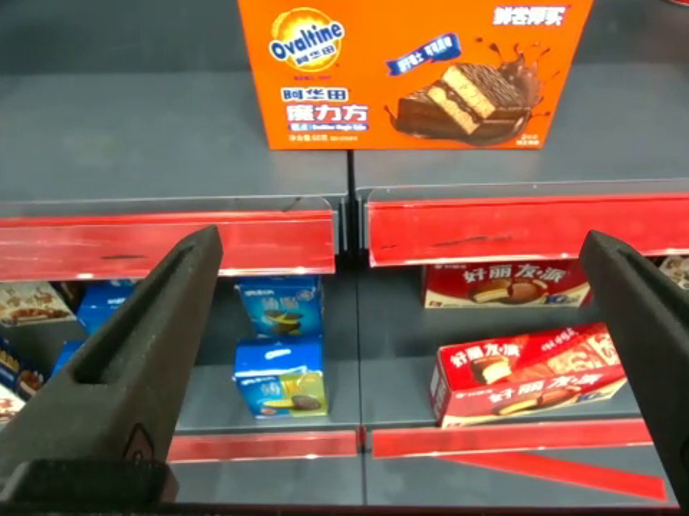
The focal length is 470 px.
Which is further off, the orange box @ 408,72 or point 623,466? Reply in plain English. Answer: Looking at the orange box @ 408,72 and point 623,466, the one further back is point 623,466.
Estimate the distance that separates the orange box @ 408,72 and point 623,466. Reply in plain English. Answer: The distance of the orange box @ 408,72 from point 623,466 is about 0.791 metres.
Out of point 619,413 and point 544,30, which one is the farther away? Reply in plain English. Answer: Between point 544,30 and point 619,413, the one that lies farther from the camera is point 619,413.
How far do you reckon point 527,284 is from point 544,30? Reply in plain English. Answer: The estimated distance from point 544,30 to point 527,284 is 0.460 metres.
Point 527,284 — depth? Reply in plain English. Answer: Seen from the camera, point 527,284 lies at a depth of 0.642 metres.
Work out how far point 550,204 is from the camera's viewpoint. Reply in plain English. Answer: The camera depth at point 550,204 is 0.274 metres.
